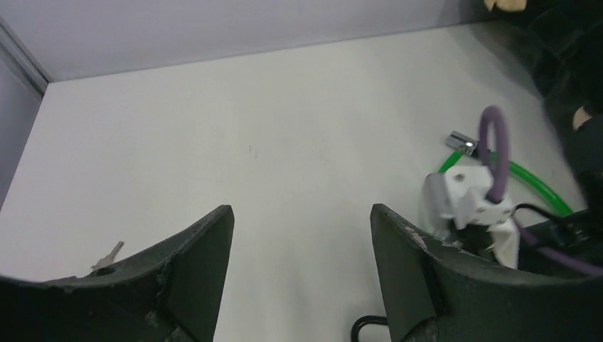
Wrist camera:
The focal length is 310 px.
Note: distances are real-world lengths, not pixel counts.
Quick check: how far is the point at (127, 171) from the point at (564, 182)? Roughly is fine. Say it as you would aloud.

Sixty-one centimetres

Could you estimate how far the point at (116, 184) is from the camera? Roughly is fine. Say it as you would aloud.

Forty-two centimetres

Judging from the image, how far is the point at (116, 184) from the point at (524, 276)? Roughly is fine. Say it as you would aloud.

Forty-six centimetres

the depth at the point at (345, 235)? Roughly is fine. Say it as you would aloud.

Thirty-seven centimetres

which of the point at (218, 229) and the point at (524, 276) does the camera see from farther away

The point at (218, 229)

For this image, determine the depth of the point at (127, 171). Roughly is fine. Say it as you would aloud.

Forty-three centimetres

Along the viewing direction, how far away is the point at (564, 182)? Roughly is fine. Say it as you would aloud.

Forty-two centimetres

